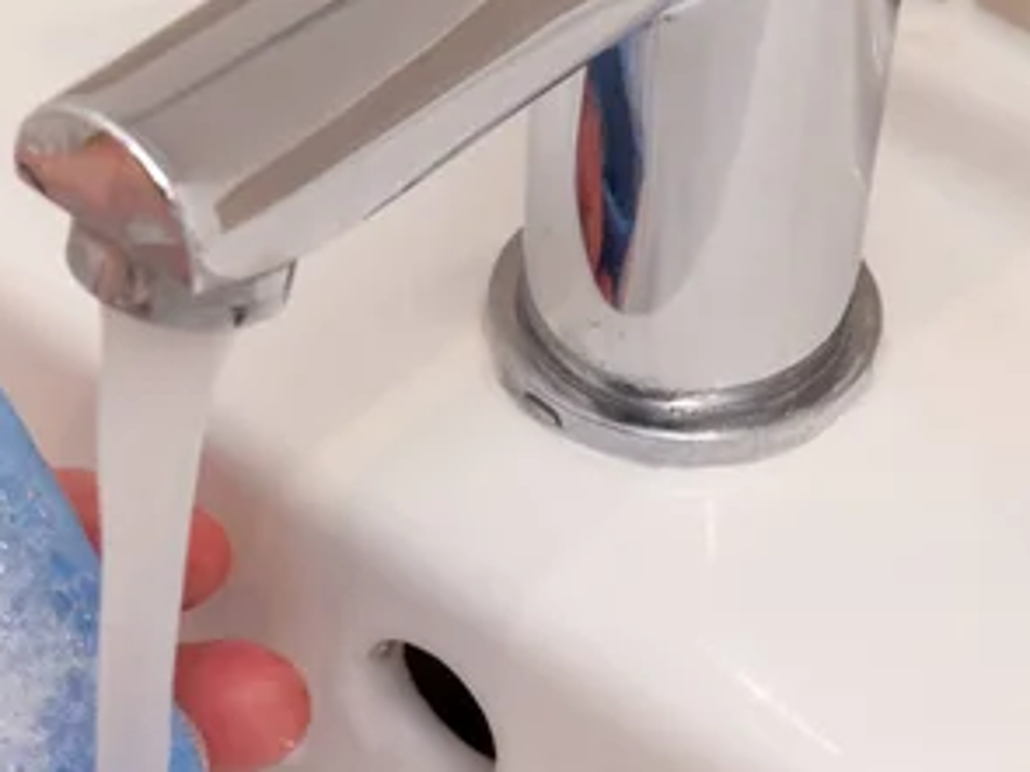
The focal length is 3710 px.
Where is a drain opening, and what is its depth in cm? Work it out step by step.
Position in the image: (441, 696)
Edge pixels: (389, 644), (494, 766)
Size in the image = √((494 - 389)² + (766 - 644)²) = 161 px
Actual size ≈ 2.3 cm
Distance from the camera = focal length × actual size / size in the image = 3710 × 2.3 / 161 = 53.0 cm
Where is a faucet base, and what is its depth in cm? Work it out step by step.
Position in the image: (675, 413)
Edge pixels: (497, 372), (853, 396)
Size in the image = √((853 - 497)² + (396 - 372)²) = 357 px
Actual size ≈ 4.8 cm
Distance from the camera = focal length × actual size / size in the image = 3710 × 4.8 / 357 = 49.9 cm
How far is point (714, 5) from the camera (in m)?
0.46
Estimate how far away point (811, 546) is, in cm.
49.4
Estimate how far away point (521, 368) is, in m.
0.51
